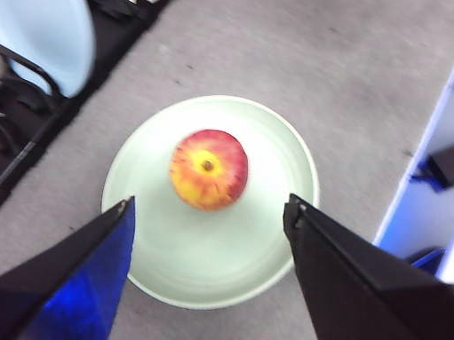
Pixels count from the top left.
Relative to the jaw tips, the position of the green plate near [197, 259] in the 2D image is lower.
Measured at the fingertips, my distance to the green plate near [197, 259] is 25 cm.
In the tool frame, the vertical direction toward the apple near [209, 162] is down.
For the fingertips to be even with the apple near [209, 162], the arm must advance 18 cm.
